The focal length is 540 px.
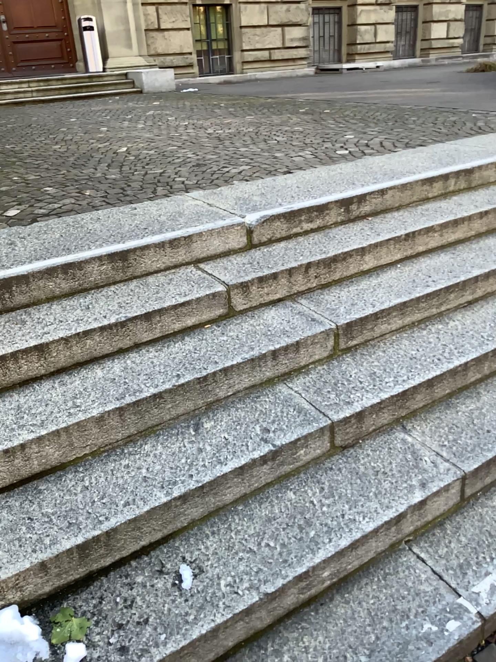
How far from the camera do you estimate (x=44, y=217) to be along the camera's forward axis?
286cm

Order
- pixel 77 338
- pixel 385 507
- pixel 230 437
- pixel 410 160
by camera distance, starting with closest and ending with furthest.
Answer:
pixel 385 507
pixel 230 437
pixel 77 338
pixel 410 160

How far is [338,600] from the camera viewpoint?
5.29ft

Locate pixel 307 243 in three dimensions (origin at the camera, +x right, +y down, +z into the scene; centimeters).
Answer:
(30, -40, 269)

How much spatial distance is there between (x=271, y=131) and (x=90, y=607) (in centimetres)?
432

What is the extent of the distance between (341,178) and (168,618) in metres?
2.61

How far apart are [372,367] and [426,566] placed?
78cm

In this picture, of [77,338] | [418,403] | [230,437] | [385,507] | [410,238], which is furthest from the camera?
[410,238]

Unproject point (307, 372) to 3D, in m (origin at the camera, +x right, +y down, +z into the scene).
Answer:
(0.24, 0.20, 2.19)

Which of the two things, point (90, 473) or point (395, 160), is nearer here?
point (90, 473)

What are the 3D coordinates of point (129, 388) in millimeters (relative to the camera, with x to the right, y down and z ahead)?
(-409, 223, 1895)

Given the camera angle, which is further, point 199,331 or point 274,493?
point 199,331

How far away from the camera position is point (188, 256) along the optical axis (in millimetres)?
2486

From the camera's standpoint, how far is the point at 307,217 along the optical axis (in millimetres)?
2838

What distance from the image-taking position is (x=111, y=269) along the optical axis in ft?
7.64

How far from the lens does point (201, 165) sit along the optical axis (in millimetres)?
3826

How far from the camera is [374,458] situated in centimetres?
195

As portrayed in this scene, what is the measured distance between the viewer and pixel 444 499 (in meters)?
1.87

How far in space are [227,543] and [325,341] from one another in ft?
3.04

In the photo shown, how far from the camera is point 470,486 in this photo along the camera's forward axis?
1.95 meters

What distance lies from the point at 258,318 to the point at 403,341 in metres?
0.65

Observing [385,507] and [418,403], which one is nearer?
[385,507]

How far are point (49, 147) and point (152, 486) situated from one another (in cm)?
399
